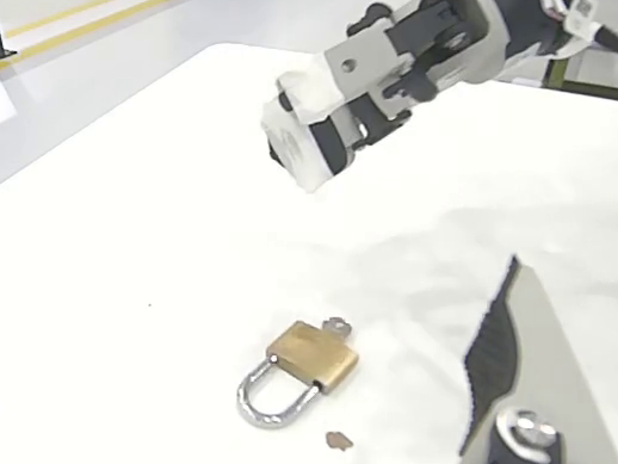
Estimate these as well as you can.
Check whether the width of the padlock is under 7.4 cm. yes
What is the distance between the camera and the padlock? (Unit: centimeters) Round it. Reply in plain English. Maybe 33 cm.
